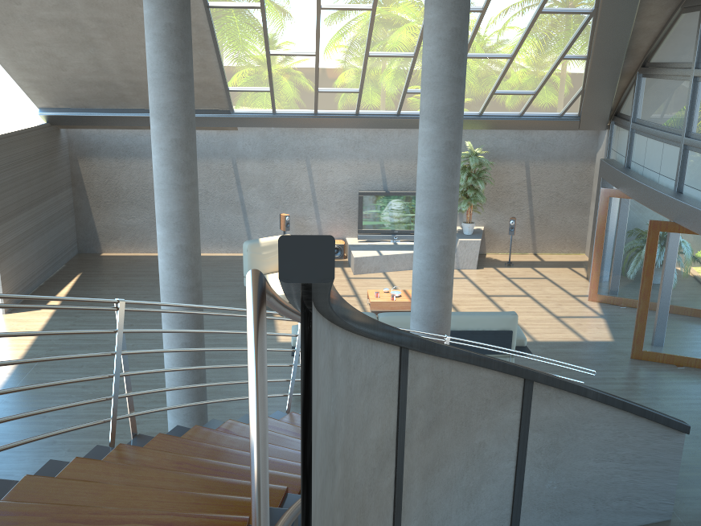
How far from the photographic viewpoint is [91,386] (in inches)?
348

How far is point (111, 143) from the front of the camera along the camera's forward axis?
14.3 meters

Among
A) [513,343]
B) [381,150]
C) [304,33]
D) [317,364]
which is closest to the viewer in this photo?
[317,364]

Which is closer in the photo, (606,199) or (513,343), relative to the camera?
(513,343)

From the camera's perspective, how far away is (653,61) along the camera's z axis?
1121 centimetres

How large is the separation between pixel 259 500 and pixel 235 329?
9.32 m

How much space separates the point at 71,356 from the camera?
10.4ft

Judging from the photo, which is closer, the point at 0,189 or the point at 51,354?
the point at 51,354

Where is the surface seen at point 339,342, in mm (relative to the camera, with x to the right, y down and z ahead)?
(-39, 285, 2560)

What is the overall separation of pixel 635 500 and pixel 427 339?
3.59m

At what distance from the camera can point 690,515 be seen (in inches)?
258

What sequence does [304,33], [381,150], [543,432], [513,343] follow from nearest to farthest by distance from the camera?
[543,432] → [513,343] → [304,33] → [381,150]

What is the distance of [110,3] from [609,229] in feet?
27.9

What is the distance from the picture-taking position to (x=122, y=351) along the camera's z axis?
11.8 feet

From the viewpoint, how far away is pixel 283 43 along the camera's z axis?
10726mm

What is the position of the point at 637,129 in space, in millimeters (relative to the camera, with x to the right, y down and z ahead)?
(4636, -2153, 11638)

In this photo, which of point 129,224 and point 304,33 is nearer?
point 304,33

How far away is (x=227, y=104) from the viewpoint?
42.1 feet

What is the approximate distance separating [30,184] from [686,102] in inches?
410

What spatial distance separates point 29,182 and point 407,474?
34.2 feet

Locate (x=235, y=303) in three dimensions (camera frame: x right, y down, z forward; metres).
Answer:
(-1.93, 0.68, 11.94)

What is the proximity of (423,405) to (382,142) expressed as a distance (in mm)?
10987

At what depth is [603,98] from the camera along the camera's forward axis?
1254cm
